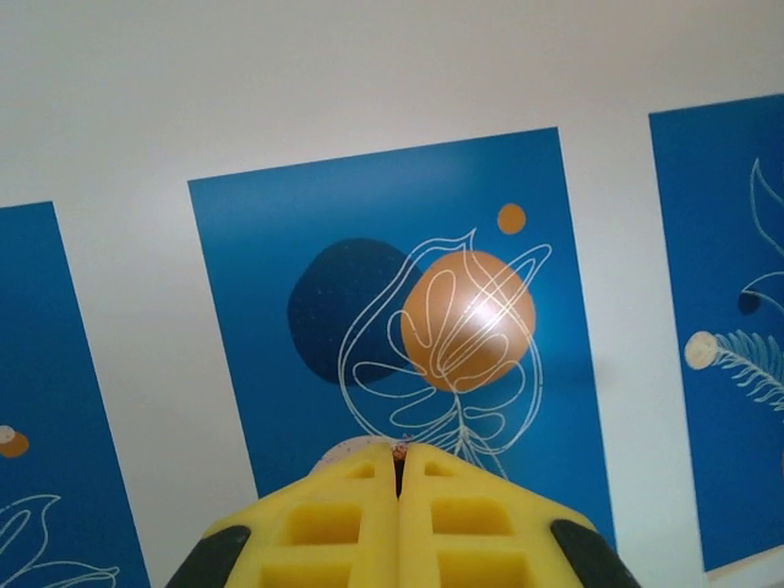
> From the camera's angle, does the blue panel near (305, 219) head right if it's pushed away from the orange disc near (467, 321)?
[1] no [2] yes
[1] no
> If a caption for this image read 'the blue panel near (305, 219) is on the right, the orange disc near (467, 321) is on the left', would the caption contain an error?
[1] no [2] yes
[2] yes
